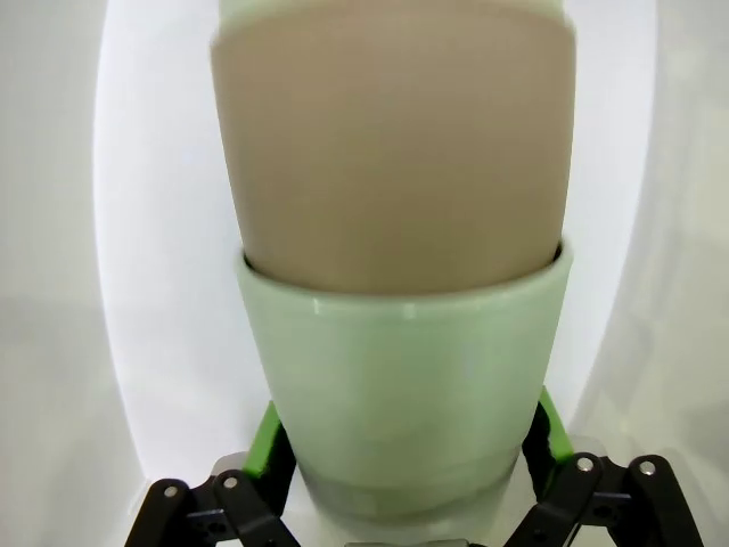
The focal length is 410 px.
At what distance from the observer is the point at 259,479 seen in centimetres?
9.5

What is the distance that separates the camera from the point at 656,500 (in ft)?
0.22

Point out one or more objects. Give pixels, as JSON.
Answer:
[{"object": "close cups", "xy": [399, 389]}]

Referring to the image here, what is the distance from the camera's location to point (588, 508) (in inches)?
3.25

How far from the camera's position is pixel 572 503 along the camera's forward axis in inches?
2.98

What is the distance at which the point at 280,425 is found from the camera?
0.12 metres

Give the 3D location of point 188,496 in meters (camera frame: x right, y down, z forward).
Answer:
(-0.044, 0.053, 0.087)

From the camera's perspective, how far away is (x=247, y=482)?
9.2cm

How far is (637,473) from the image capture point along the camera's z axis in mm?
78

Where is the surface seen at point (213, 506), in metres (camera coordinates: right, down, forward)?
(-0.038, 0.056, 0.087)

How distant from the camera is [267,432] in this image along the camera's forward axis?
11.2cm
